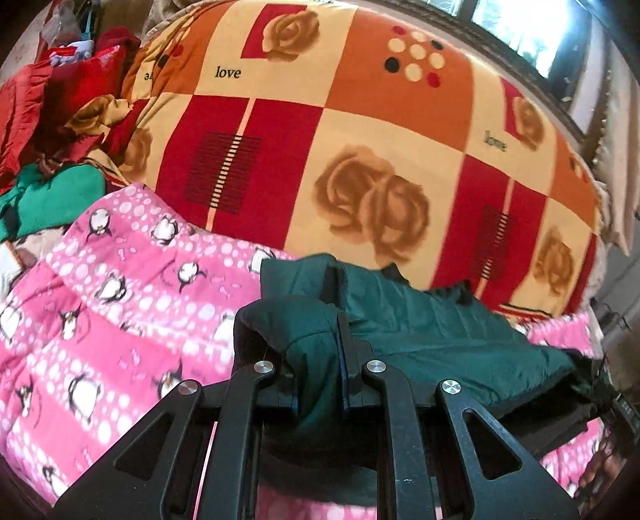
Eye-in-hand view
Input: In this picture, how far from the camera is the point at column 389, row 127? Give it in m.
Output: around 0.354 m
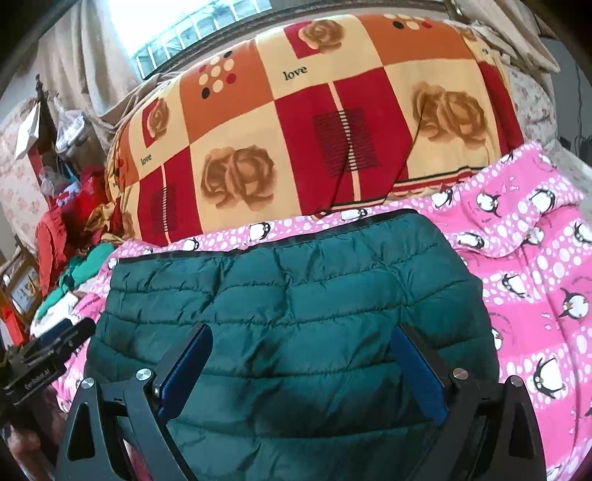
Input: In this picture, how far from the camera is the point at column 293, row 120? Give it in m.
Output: around 0.422 m
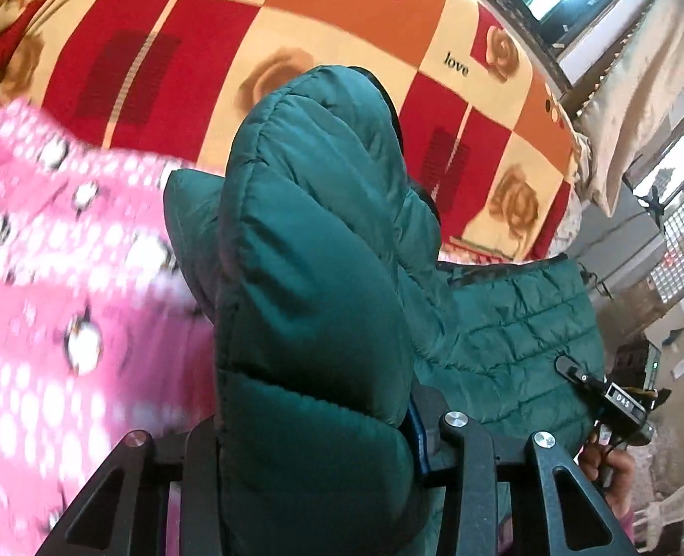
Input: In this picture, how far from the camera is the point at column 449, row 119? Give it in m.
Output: around 0.464 m
